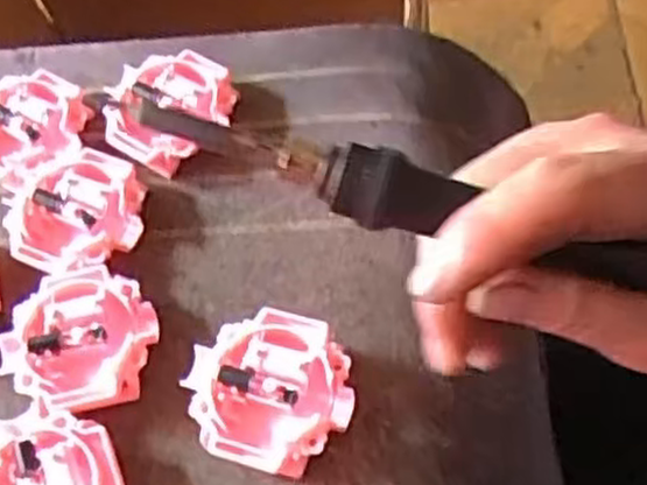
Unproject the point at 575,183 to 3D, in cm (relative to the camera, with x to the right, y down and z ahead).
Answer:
(6.2, -1.4, 22.3)

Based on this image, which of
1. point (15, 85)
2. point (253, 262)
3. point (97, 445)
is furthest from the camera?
point (15, 85)

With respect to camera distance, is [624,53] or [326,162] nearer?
[326,162]

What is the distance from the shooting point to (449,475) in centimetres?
29.3

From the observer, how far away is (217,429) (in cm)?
28.9

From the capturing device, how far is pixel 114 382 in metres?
0.301

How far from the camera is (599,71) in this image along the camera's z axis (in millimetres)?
1248

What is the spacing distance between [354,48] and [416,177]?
0.147 m

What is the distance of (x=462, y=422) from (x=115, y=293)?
0.129 meters

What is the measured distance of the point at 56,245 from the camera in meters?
0.332

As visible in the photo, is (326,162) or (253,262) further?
(253,262)

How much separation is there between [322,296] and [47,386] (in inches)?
3.97

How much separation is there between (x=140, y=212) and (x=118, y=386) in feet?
0.229

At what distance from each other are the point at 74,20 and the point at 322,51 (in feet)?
2.067

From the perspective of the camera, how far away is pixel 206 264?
1.097ft

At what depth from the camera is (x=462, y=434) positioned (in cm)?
30.0

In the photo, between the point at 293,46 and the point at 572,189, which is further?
the point at 293,46

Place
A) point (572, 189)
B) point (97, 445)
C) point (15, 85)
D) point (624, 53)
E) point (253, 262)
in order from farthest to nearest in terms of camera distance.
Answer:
1. point (624, 53)
2. point (15, 85)
3. point (253, 262)
4. point (97, 445)
5. point (572, 189)

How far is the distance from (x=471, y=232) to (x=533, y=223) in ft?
0.050

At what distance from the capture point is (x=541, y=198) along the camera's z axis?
22.3cm

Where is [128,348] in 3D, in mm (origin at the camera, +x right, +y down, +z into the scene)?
(-67, 36, 307)

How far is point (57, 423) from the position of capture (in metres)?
0.295

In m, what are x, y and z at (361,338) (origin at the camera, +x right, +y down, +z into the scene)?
(0.013, 0.034, 0.314)
